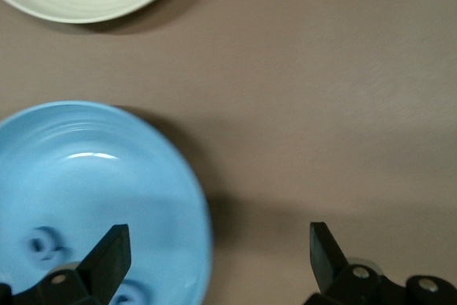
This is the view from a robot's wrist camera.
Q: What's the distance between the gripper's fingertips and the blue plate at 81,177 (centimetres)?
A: About 13.2 centimetres
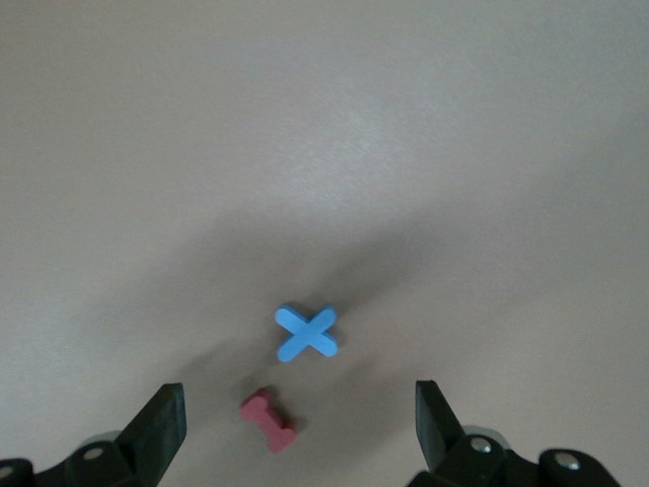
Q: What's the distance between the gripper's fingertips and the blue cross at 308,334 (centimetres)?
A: About 4.5 centimetres
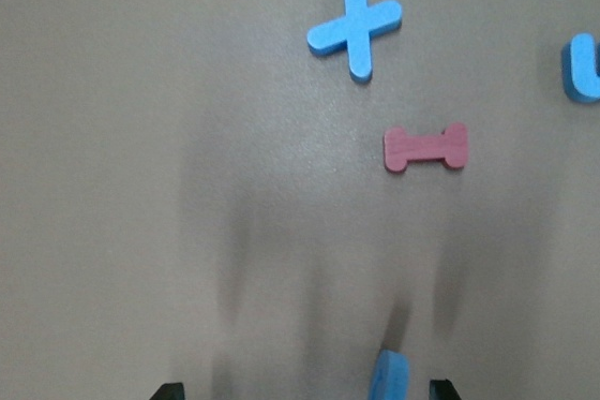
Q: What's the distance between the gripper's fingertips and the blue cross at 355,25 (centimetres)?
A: About 14.2 centimetres
